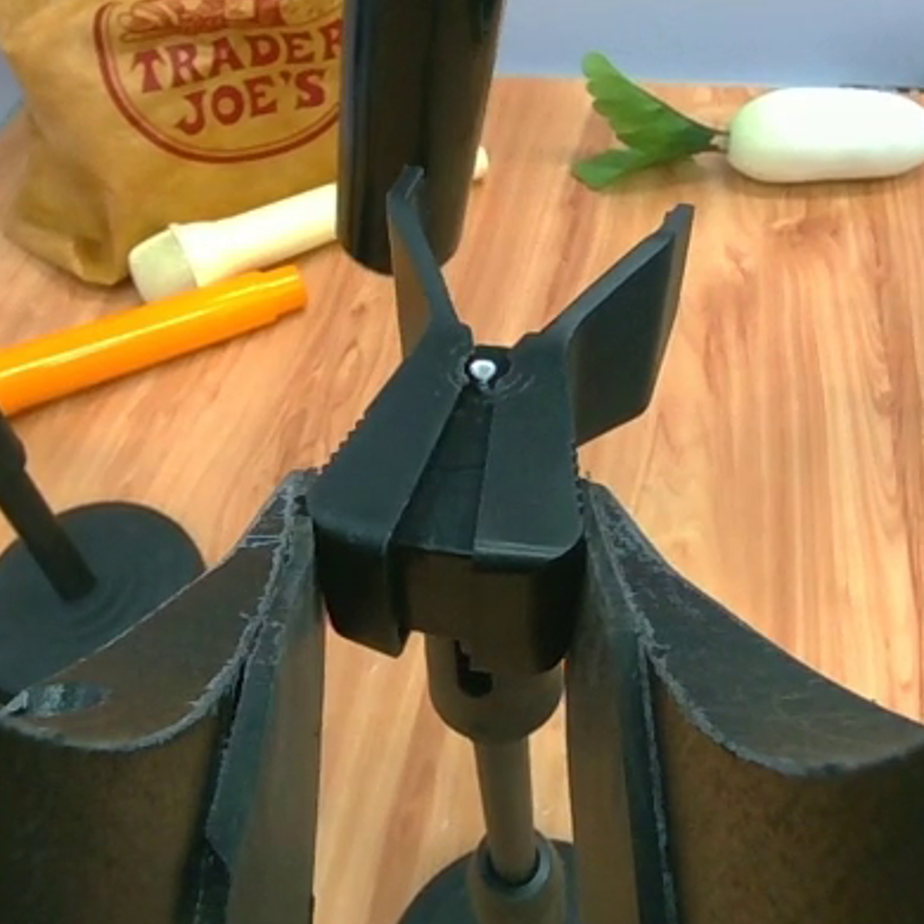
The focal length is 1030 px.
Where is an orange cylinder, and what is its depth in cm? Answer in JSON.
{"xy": [79, 358], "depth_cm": 55.9}
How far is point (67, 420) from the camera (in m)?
0.57
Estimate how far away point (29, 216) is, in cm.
67.2
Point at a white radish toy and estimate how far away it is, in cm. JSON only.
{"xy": [811, 133], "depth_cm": 62.7}
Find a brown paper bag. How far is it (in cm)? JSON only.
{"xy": [169, 50], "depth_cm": 56.8}
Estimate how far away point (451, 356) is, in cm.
13.6
